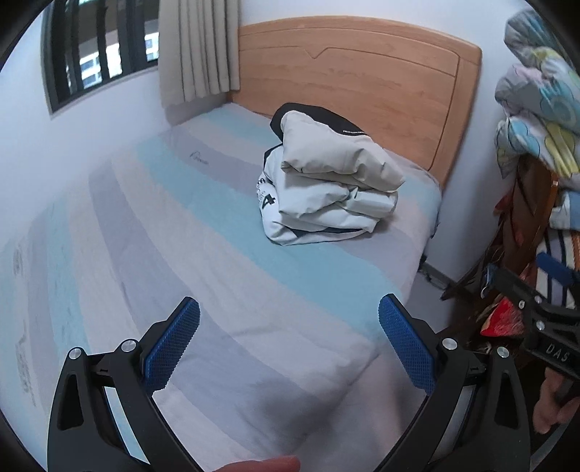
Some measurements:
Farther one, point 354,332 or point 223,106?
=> Farther: point 223,106
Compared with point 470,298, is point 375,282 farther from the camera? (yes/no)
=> No.
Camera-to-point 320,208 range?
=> Around 0.474 m.
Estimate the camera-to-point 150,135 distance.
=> Maybe 0.945 m.
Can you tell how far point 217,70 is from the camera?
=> 1.013 m, roughly.
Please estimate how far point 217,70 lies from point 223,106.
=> About 0.250 m apart.
